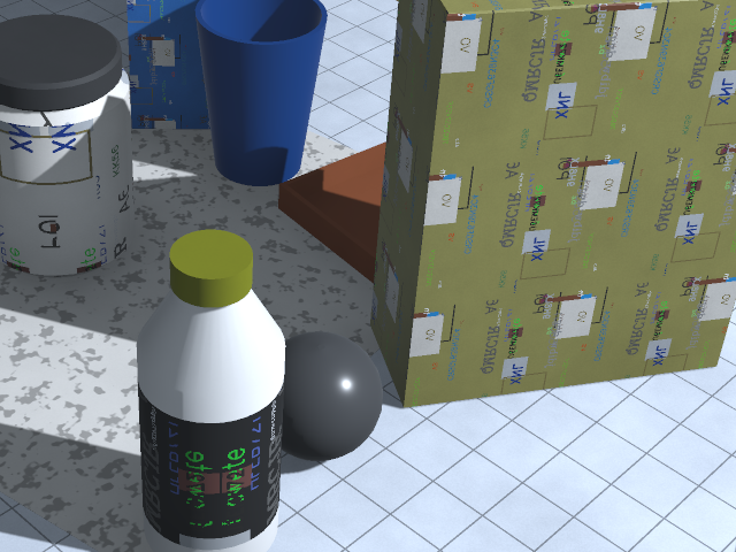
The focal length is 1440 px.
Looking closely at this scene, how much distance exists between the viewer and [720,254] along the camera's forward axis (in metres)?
0.66

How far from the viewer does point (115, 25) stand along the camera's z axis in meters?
0.95

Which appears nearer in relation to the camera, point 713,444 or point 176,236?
point 713,444

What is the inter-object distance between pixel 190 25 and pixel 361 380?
285 mm

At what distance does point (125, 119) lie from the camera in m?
0.70

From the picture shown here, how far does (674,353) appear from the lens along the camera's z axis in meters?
0.70

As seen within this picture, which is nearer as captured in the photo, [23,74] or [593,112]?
[593,112]

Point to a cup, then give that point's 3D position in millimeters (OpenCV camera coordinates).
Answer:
(260, 83), at (-57, -101, 760)

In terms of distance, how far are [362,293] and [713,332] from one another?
0.18 m

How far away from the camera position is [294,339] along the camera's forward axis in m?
0.62

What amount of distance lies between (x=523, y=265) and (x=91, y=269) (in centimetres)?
22.9

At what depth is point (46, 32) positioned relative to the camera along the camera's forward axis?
0.70 m

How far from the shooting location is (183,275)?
0.51 m

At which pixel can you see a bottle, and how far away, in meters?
(211, 404), 0.530 meters

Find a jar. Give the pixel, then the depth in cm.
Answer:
[52, 144], 67.8 cm

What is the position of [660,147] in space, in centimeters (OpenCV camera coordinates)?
(12.5, -5.5, 61.6)

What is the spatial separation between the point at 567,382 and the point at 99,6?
452mm

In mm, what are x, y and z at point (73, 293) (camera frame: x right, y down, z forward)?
(-148, 9, 724)

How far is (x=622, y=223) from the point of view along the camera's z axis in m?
0.64

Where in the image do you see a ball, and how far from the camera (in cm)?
[328,396], 60.7 cm
